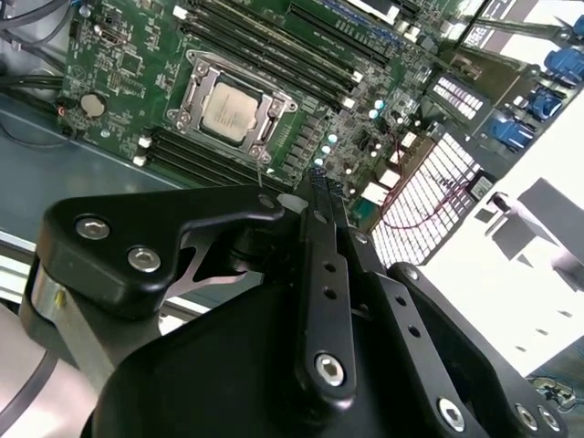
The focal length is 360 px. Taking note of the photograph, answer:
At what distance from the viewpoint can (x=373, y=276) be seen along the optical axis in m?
0.10

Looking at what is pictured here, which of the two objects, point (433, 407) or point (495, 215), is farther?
point (495, 215)

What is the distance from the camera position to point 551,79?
0.639ft

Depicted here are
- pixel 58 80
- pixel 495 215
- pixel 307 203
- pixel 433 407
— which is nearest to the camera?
pixel 433 407

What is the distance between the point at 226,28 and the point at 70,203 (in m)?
0.26

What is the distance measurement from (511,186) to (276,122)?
7.74 inches

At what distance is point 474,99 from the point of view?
0.23m

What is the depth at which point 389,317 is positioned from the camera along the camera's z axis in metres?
0.08

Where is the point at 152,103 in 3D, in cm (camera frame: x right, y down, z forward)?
(-12.3, -10.2, 32.3)

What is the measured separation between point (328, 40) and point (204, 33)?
9.9 cm

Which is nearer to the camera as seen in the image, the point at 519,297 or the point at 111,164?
the point at 111,164

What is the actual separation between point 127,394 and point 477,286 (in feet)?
1.56

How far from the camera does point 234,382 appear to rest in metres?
0.06

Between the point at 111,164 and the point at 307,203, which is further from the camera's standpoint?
the point at 111,164

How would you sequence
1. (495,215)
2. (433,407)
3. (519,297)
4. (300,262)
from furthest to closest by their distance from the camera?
(519,297) → (495,215) → (300,262) → (433,407)

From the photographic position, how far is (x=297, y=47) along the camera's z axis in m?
0.29

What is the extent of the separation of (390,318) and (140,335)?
0.05 meters

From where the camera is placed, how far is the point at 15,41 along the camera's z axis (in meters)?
0.31

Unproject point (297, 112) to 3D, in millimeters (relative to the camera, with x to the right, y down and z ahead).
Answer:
(6, -93, 322)

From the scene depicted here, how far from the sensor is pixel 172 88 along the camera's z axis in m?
0.32

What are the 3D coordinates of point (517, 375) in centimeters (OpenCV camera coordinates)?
(5.4, 3.8, 8.6)

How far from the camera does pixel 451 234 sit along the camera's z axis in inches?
8.37

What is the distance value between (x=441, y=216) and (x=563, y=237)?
151 millimetres
